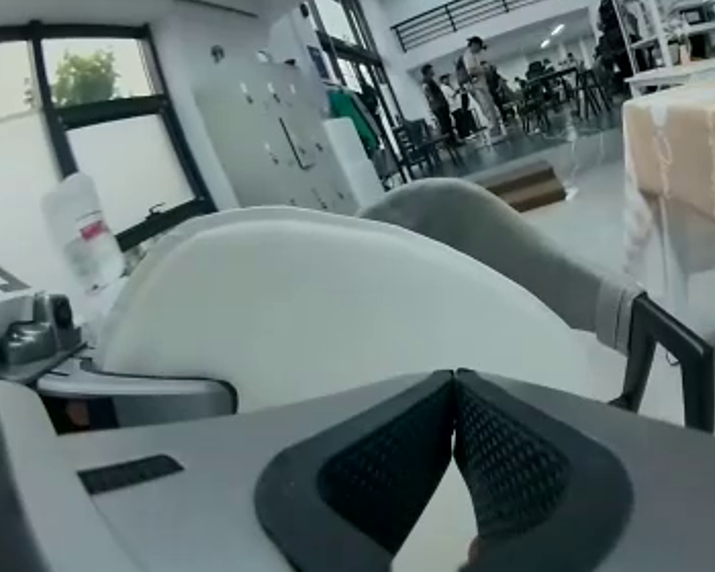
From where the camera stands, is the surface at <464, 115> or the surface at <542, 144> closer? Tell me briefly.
The surface at <542, 144> is nearer the lens.
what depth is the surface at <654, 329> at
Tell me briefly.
Close to 0.22 metres.
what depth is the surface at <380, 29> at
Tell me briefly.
About 3.74 metres from the camera.
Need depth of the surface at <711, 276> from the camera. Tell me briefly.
Around 0.68 metres.
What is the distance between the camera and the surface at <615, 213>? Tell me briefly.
Approximately 1.38 metres.
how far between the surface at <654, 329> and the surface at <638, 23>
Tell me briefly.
About 2.93 metres, straight-line.
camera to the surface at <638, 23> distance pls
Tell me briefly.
The camera is 1.18 metres from the surface at <638, 23>.
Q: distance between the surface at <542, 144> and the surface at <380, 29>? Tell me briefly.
Around 3.22 metres.
